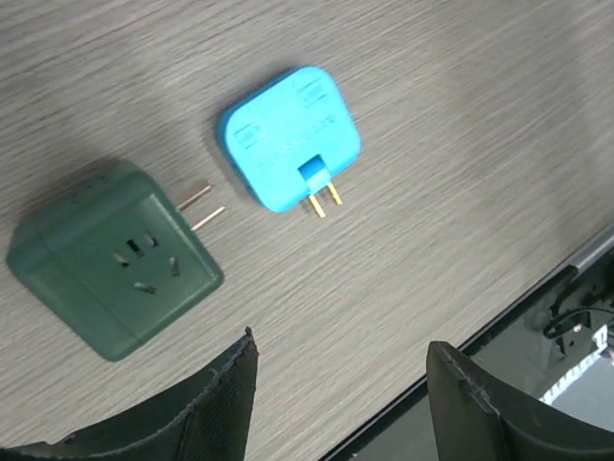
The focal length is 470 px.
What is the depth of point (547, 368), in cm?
44.9
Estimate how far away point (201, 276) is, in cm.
18.9
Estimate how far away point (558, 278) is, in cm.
41.8
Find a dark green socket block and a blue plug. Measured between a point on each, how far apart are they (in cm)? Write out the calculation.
Dark green socket block: at (111, 256), depth: about 16.9 cm
Blue plug: at (290, 137), depth: about 23.3 cm
Difference across the image: about 8.4 cm
Depth difference = 23.3 - 16.9 = 6.4 cm
Straight-line distance = sqrt(difference across the image^2 + depth difference^2) = sqrt(8.4^2 + 6.4^2) = 10.6 cm
